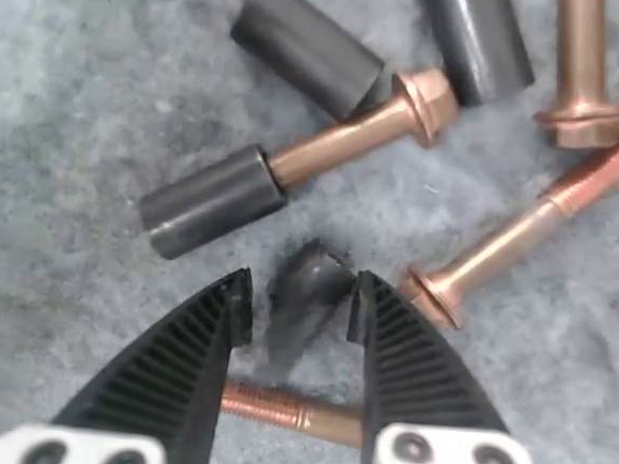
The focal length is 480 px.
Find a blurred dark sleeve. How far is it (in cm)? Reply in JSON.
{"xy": [306, 300], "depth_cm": 13.5}
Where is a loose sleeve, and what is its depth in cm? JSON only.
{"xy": [308, 48], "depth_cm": 11.6}
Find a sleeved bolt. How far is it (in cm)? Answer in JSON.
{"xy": [264, 182], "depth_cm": 12.5}
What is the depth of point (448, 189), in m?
0.134
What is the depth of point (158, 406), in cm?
8.6
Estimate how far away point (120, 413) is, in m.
0.083
